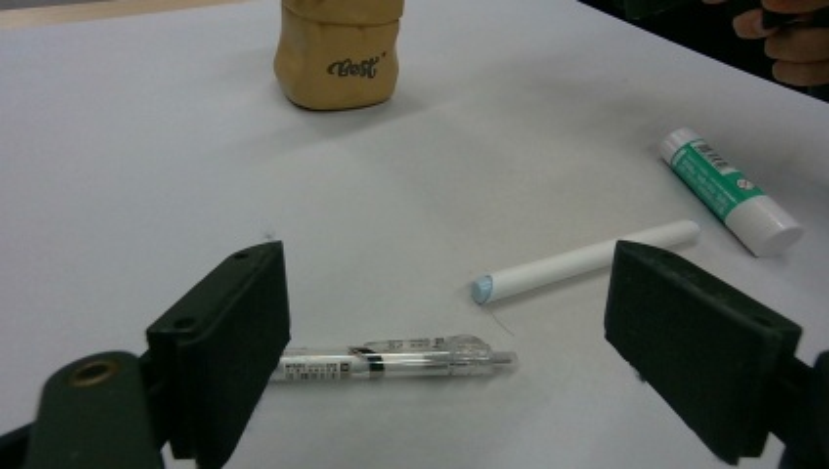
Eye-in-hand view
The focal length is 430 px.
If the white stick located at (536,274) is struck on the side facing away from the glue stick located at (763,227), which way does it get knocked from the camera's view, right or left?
right

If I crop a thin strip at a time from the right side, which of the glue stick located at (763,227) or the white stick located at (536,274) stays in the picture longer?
the white stick

